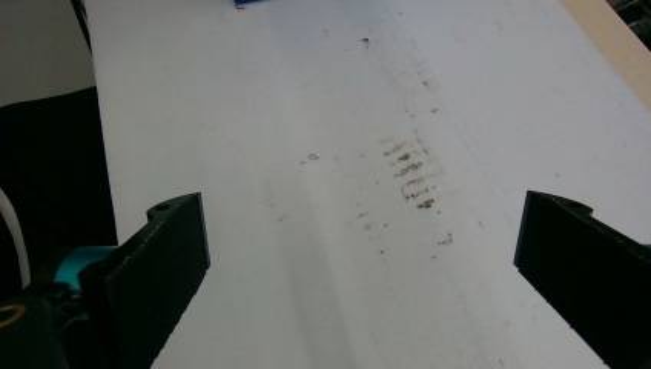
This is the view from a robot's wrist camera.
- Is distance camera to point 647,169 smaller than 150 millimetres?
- No
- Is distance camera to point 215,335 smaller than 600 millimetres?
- Yes
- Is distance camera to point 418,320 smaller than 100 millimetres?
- No
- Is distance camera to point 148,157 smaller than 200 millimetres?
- No
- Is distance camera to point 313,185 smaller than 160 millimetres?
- No
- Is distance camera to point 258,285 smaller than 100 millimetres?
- No
